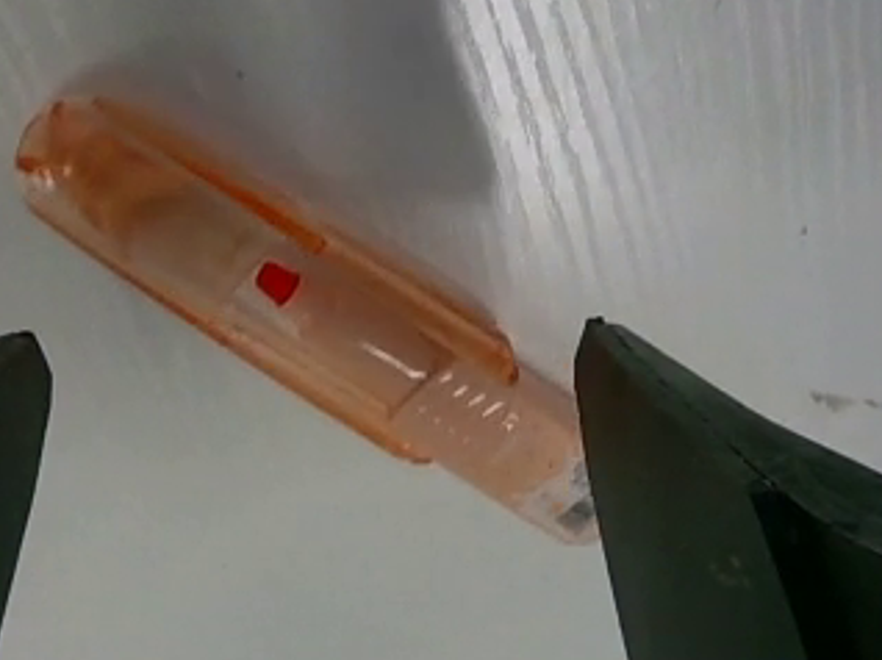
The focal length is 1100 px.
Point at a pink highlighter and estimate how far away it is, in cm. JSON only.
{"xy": [392, 356], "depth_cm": 17.3}
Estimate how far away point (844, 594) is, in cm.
6.8
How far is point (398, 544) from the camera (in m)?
0.206
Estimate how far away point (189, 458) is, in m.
0.192
